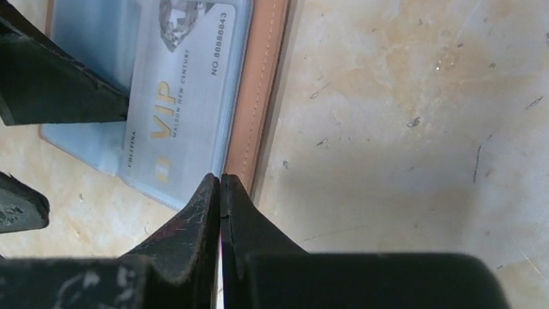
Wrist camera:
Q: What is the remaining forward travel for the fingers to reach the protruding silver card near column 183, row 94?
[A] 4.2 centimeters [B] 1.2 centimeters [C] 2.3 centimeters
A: A
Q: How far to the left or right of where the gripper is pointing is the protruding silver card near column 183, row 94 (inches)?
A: Left by 0.7 inches.
